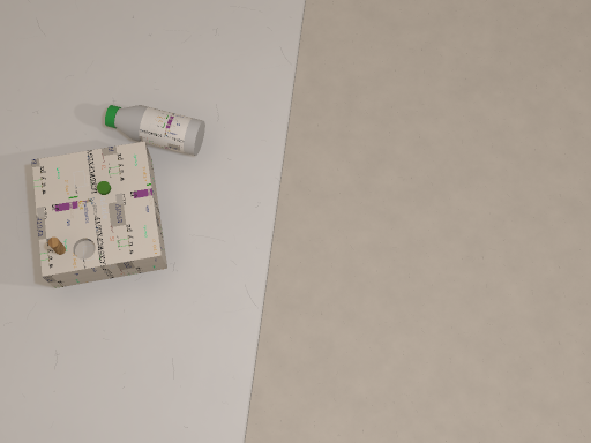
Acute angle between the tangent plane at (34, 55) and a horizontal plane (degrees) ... 0
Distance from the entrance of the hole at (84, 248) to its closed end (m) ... 0.009
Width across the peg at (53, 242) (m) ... 0.013
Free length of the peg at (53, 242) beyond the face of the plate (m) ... 0.032
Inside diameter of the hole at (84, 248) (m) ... 0.027
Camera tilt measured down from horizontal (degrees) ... 71
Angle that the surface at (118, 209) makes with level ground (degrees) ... 0
